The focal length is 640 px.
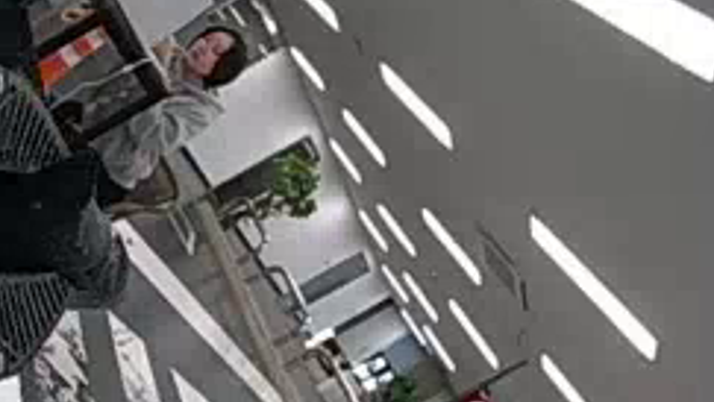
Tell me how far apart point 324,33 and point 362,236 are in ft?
11.60

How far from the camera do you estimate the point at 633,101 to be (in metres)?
3.17

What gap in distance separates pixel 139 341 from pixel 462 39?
2.87 meters

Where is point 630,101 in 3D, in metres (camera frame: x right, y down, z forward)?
(1.273, -0.470, 3.200)

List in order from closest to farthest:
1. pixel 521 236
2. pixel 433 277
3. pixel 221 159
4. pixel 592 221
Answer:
pixel 592 221, pixel 521 236, pixel 433 277, pixel 221 159

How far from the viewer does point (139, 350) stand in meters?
3.39

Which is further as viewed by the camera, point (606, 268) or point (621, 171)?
point (606, 268)

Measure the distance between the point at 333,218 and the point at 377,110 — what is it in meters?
2.81

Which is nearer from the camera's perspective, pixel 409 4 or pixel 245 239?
pixel 409 4

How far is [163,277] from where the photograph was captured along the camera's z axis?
16.069 ft

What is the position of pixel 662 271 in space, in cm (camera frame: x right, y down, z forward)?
(166.4, 39.2, 373.2)

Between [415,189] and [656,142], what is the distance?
14.276ft

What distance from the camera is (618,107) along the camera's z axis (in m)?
3.31

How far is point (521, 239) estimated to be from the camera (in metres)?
5.41

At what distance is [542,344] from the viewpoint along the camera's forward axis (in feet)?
21.08

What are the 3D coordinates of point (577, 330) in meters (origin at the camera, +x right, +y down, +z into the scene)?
(1.758, 1.050, 5.385)

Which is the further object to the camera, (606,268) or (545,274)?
(545,274)

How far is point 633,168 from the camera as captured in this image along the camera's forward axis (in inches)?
135.97

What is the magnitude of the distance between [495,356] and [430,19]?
4.80 m

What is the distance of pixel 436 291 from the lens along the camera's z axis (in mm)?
8836

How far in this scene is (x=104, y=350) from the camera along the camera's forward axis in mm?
2895

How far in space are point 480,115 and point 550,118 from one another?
96.8 cm

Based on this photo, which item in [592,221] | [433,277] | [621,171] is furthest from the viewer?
[433,277]
